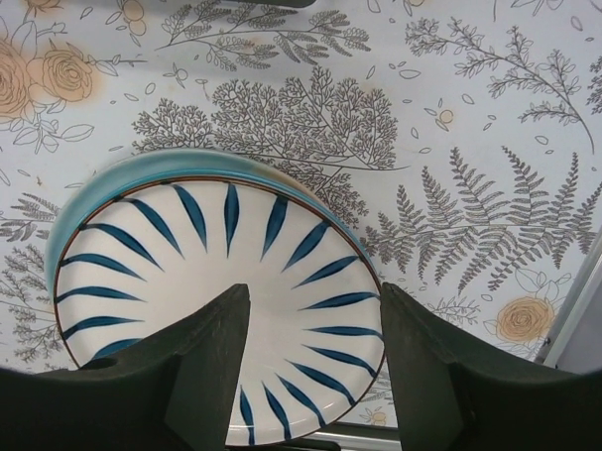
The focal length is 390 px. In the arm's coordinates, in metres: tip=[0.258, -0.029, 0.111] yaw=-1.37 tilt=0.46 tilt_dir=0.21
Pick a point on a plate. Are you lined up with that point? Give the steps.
Plate: pixel (162, 248)
Going straight down, the gripper lands at: (316, 226)
Gap right in the image ≈ -0.090 m
Gap up in the image ≈ -0.016 m
Image right, in the arm's axes = (cos(yaw), sin(yaw)) = (cos(-1.37), sin(-1.37)) = (0.199, -0.980)
Image up, in the arm's axes = (-sin(yaw), cos(yaw)) = (0.980, 0.199)
Move = gap right × image right + gap up × image up = -0.090 × (0.199, -0.980) + (-0.016) × (0.980, 0.199) = (-0.034, 0.085) m
Goal = tip + move = (0.258, -0.029) + (-0.034, 0.085) = (0.224, 0.056) m
Distance to move = √((-0.034)² + 0.085²) = 0.092 m
Lined up (within 0.02 m)? 0.092 ≥ 0.02, so no
